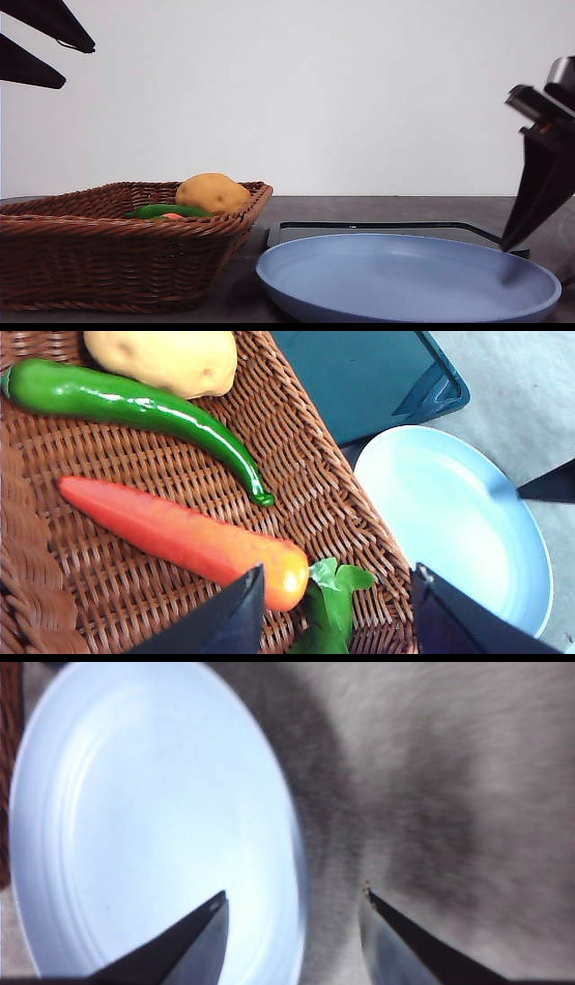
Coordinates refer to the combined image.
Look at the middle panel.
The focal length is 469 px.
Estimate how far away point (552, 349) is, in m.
0.717
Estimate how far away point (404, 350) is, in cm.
51.5
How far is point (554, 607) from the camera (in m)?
0.423
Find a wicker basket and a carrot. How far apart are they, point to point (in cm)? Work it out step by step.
Wicker basket: at (342, 526), depth ~ 29.7 cm
Carrot: at (181, 540), depth ~ 24.5 cm
Difference across the image ~ 8.4 cm
Depth difference = 29.7 - 24.5 = 5.2 cm
Distance = sqrt(difference across the image**2 + depth difference**2) = sqrt(8.4**2 + 5.2**2) = 9.9 cm
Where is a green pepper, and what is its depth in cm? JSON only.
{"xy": [136, 408], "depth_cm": 27.8}
